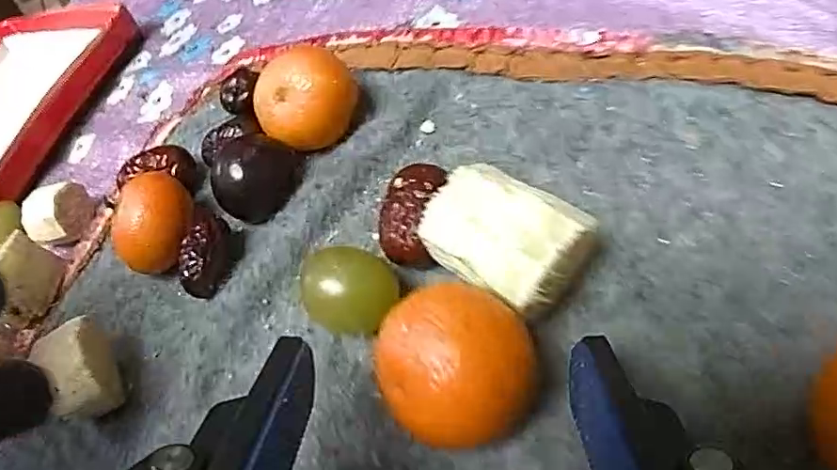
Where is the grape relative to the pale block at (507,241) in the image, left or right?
Left.
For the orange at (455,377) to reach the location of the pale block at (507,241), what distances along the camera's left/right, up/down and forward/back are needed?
Right 0.5 inches, up 1.0 inches, forward 0.7 inches.
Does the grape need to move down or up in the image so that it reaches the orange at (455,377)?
Down.
